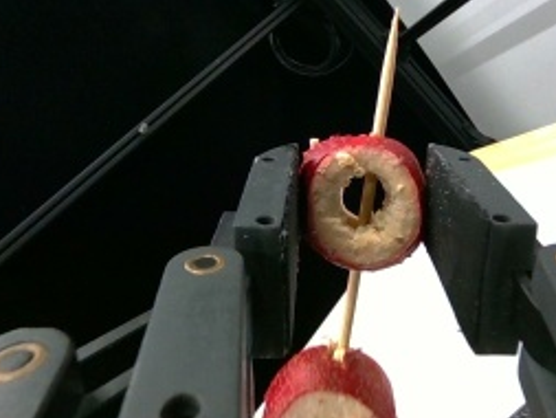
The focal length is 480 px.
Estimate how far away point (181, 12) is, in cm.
139.8
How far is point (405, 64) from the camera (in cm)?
158.0
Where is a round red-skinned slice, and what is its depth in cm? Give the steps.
Position in the image: (324, 388)
Edges: (273, 382), (387, 382)
Size in the image = 387 − 273 = 114 px
True size ≈ 2.7 cm
Depth = focal length × true size / size in the image = 480 × 2.7 / 114 = 11.4 cm
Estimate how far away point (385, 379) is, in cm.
11.4
